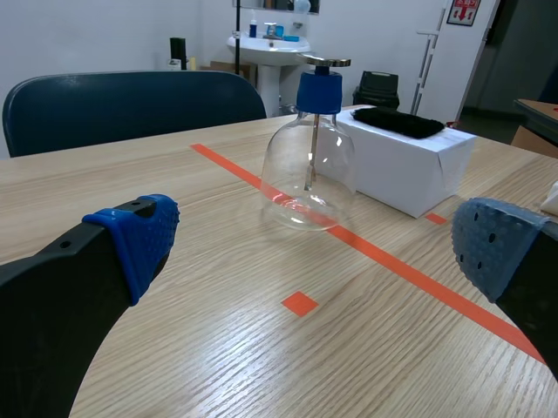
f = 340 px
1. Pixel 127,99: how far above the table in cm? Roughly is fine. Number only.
4
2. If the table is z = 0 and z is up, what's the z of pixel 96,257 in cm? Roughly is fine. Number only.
13
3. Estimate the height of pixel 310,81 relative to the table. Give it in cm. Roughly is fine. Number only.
13
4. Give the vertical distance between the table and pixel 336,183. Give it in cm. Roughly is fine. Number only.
5
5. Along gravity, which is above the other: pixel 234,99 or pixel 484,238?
pixel 484,238
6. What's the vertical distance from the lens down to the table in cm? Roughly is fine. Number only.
18
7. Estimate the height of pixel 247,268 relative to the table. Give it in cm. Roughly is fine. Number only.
0
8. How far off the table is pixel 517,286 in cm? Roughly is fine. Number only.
13
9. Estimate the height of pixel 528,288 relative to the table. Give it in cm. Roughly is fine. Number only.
13
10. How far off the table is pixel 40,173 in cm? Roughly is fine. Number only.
0
